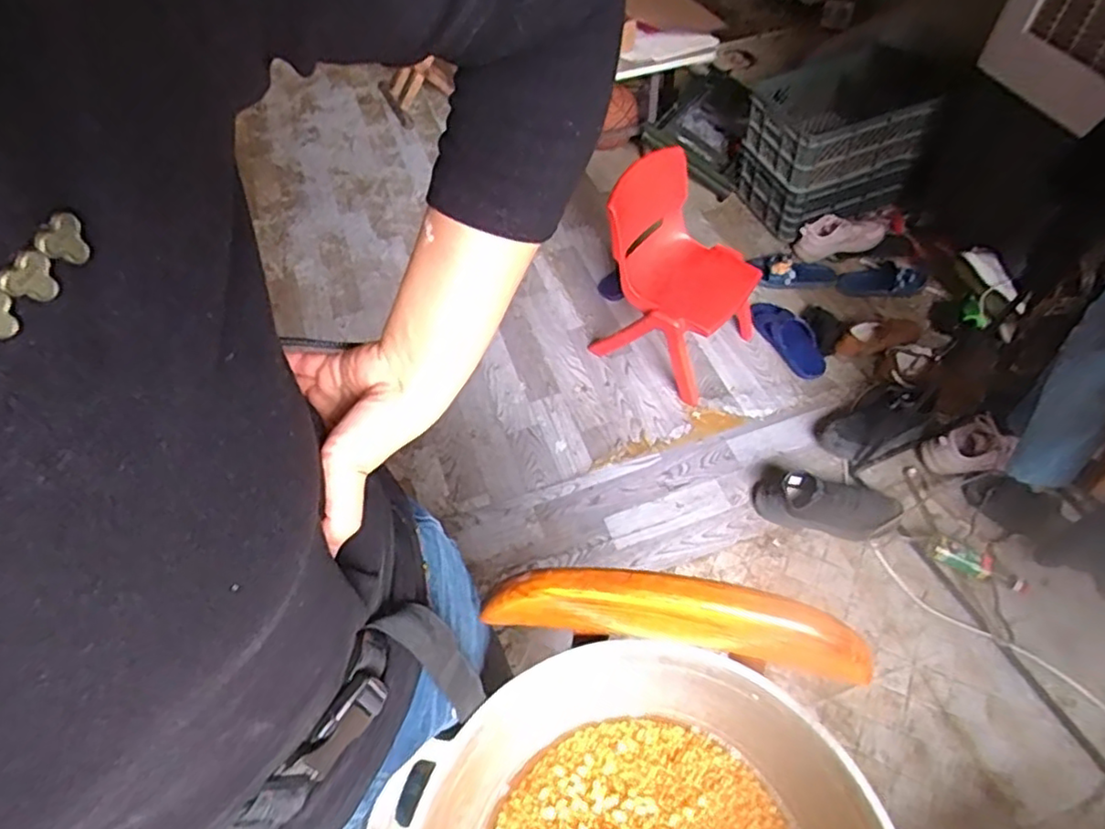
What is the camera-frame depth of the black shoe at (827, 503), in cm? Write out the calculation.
Edge pixels: (751, 490), (897, 521)
Actual size across the view ~ 32.7 cm
Apparent size = sqrt((897 - 751)**2 + (521 - 490)**2) = 149 px
Focal length ~ 650 px
Distance = focal length * actual size / apparent size = 650 * 32.7 / 149 = 142.7 cm
